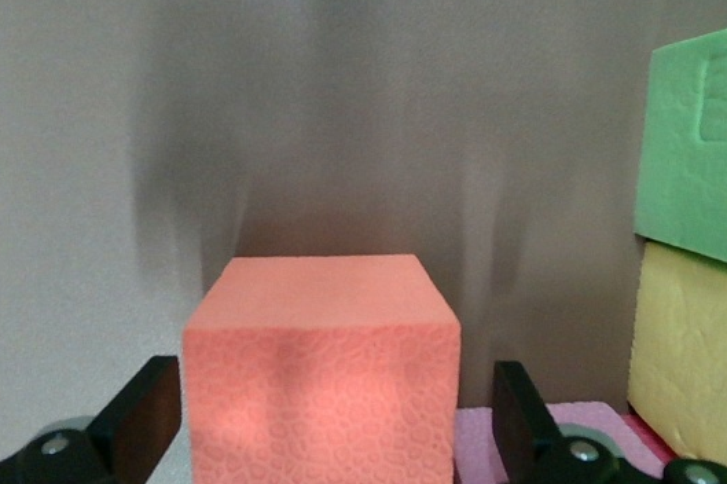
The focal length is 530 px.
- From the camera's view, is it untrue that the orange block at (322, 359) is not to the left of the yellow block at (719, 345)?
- Yes.
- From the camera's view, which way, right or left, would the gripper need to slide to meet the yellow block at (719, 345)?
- Right.
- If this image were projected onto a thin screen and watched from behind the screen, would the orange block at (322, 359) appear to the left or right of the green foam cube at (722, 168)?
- Right.
